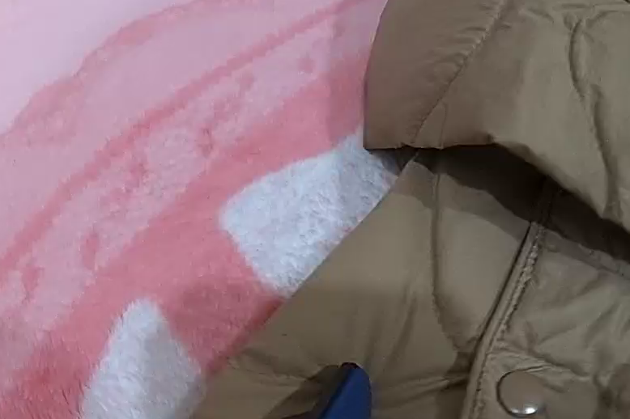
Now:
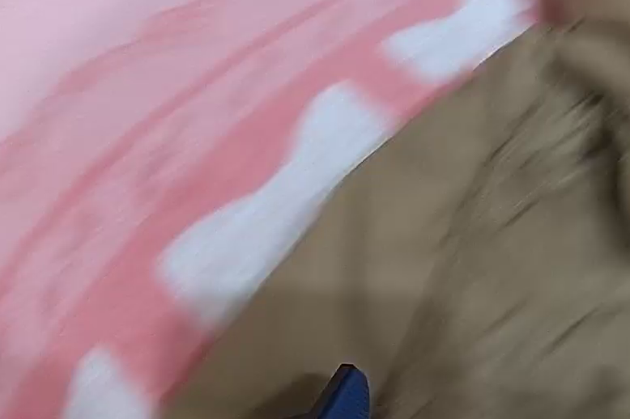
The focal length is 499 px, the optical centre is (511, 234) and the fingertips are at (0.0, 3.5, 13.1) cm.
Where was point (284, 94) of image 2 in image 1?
[352, 64]
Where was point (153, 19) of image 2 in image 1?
out of view
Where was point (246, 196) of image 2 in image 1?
[310, 161]
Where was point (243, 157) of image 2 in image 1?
[309, 121]
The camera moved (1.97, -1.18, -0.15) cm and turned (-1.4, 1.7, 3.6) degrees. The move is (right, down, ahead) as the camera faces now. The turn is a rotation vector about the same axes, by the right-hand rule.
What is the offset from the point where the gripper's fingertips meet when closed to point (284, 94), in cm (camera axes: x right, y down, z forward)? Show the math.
In image 1: (352, 64)
Lens distortion: too large to triangulate
Estimated depth ≈ 19.2 cm
Right of the camera ≈ -9.7 cm
Down from the camera ≈ -6.0 cm
From the fingertips = (right, down, depth) - fingertips = (-9.7, -6.0, 19.2) - (0.0, 3.5, 13.1) = (-9.7, -9.5, 6.1) cm
If I closed now, would that point be between the fingertips? no
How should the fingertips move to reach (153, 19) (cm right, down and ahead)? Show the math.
In image 1: out of view, so can't triangulate
Estimated depth ≈ 19.7 cm
Right of the camera ≈ -19.1 cm
Down from the camera ≈ -11.5 cm
From the fingertips = (right, down, depth) - fingertips = (-19.1, -11.5, 19.7) - (0.0, 3.5, 13.1) = (-19.1, -15.0, 6.6) cm
If I closed now, would that point be between the fingertips? no
